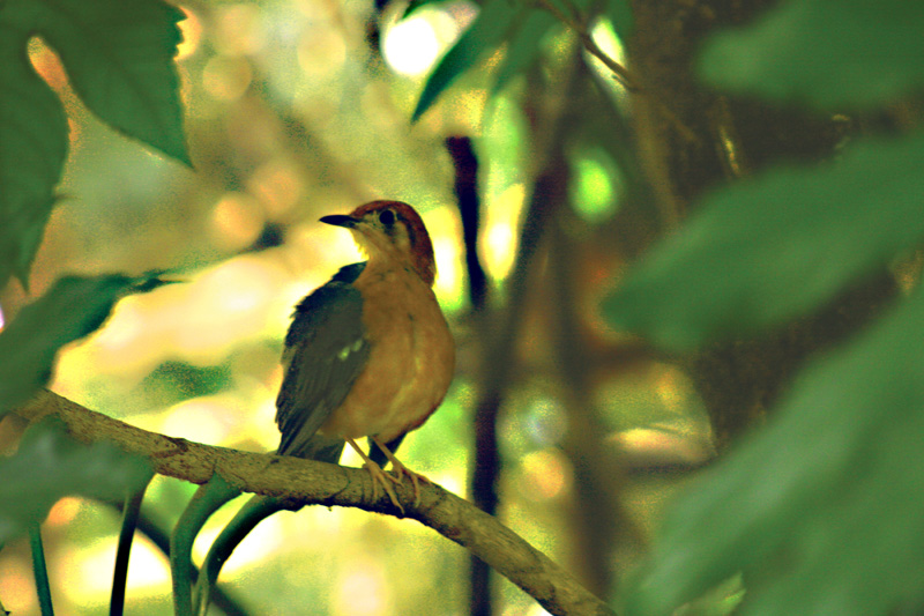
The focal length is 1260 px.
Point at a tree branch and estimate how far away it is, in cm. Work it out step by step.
Pixel: (334, 492)
Opposite edges: (34, 400), (611, 613)
Span in the image = sqrt((611 - 34)^2 + (613 - 400)^2) = 615 px
Real span ≈ 22.9 cm
Depth = focal length * real span / span in the image = 1260 * 22.9 / 615 = 46.9 cm
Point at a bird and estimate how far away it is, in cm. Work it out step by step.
Pixel: (369, 348)
Opposite edges: (373, 496), (399, 202)
Span in the image = sqrt((399 - 373)^2 + (496 - 202)^2) = 295 px
Real span ≈ 13.9 cm
Depth = focal length * real span / span in the image = 1260 * 13.9 / 295 = 59.4 cm
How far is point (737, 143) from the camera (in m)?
0.545
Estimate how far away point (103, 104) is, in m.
0.409
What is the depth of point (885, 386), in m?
0.280
